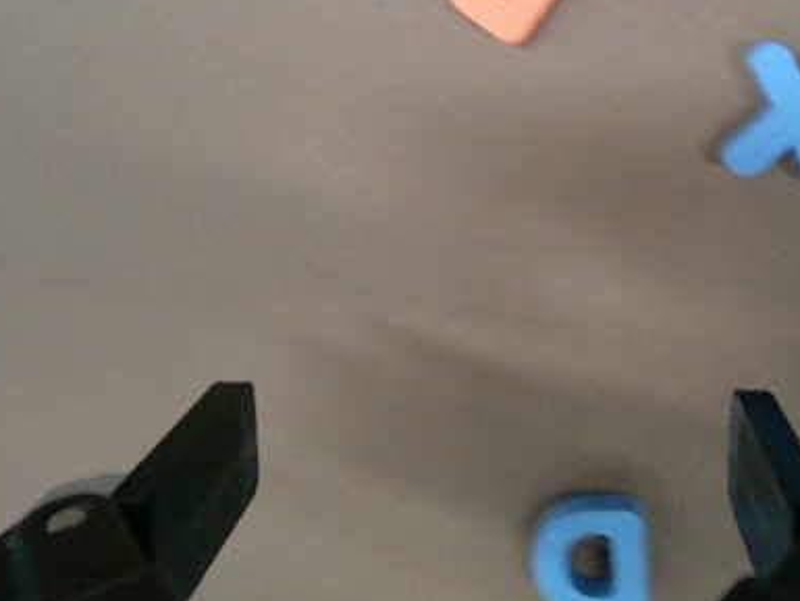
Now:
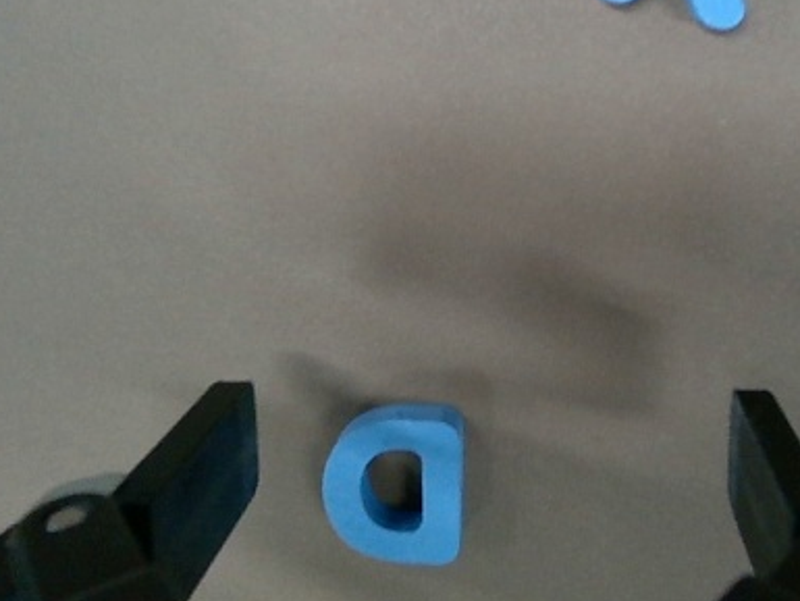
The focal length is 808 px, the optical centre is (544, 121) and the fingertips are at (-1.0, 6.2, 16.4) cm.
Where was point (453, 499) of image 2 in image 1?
[641, 572]
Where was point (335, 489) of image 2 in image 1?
[544, 568]
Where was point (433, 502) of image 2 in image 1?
[624, 575]
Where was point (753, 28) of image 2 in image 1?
out of view
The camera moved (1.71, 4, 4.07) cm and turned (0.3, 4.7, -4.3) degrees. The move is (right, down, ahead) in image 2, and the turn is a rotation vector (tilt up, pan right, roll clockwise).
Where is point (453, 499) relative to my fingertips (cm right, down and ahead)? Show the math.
Match in image 1: (641, 572)
Lens distortion: small
Corrected for the turn = (641, 572) rotated by (-0.3, -4.7, 4.3) degrees = (540, 579)
Disparity in x = 540 − 453 = 87 px
Pixels from centre = 540 − 544 = -4 px
Depth = (focal length × move right − pixels from centre × move ahead) ÷ disparity = (808 × 1.71 − (-4) × 4.07) ÷ 87 = (1381.68 − (-16.28)) ÷ 87 = 1397.96 ÷ 87 = 16.1 cm
Right of the camera = (x − centre x) × depth ÷ focal length = (453 − 544) × 16.1 ÷ 808 = -1.8 cm
Down from the camera = (y − centre y) × depth ÷ focal length = (499 − 121) × 16.1 ÷ 808 = 7.5 cm
From the fingertips = (right, down, depth) − fingertips = (-1.8, 7.5, 16.1) − (-1.0, 6.2, 16.4) = (-0.8, 1.3, -0.3) cm
Between the fingers? maybe
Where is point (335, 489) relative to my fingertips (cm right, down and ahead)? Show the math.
Match in image 1: (544, 568)
Lens distortion: small
Corrected for the turn = (544, 568) rotated by (-0.3, -4.7, 4.3) degrees = (444, 572)
Disparity in x = 444 − 335 = 109 px
Pixels from centre = 444 − 544 = -100 px
Depth = (focal length × move right − pixels from centre × move ahead) ÷ disparity = (808 × 1.71 − (-100) × 4.07) ÷ 109 = (1381.68 − (-407)) ÷ 109 = 1788.68 ÷ 109 = 16.4 cm
Right of the camera = (x − centre x) × depth ÷ focal length = (335 − 544) × 16.4 ÷ 808 = -4.2 cm
Down from the camera = (y − centre y) × depth ÷ focal length = (489 − 121) × 16.4 ÷ 808 = 7.5 cm
From the fingertips = (right, down, depth) − fingertips = (-4.2, 7.5, 16.4) − (-1.0, 6.2, 16.4) = (-3.2, 1.3, 0.0) cm
Between the fingers? maybe
